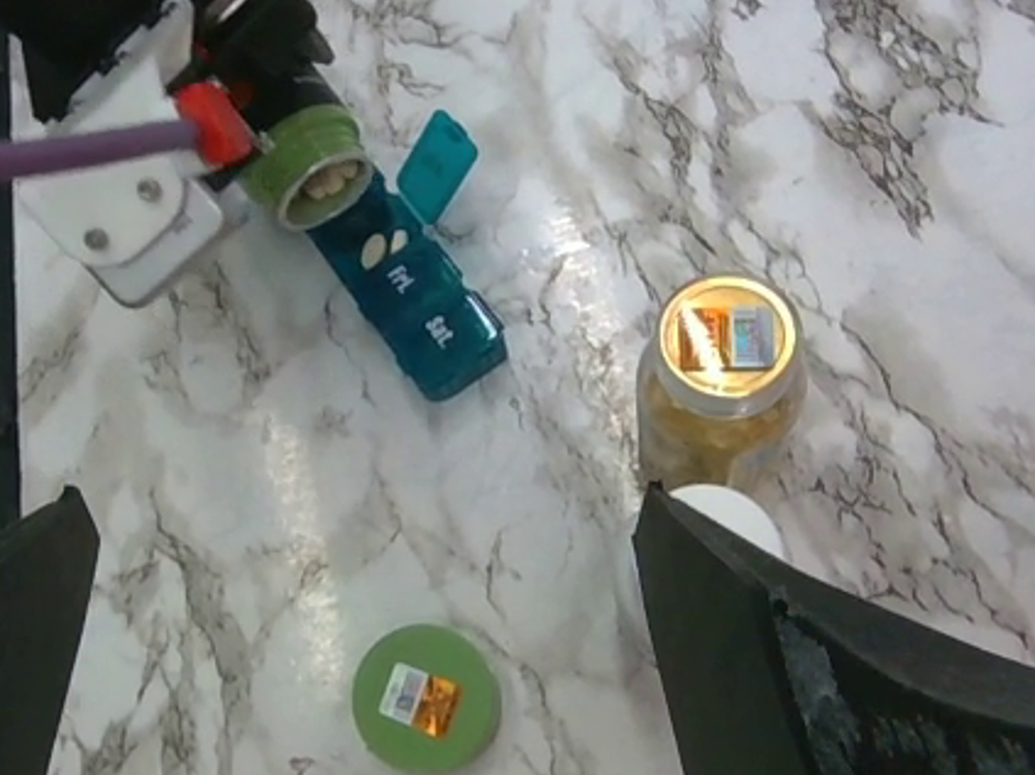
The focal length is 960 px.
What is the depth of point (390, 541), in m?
0.365
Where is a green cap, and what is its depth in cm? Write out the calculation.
Position in the image: (424, 695)
Endpoints: (353, 700), (500, 700)
Size in the image = 500 - 353 = 147 px
True size ≈ 5.0 cm
Distance from the camera = focal length · true size / size in the image = 960 · 5.0 / 147 = 32.7 cm
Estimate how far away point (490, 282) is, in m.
0.394
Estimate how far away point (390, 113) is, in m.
0.436
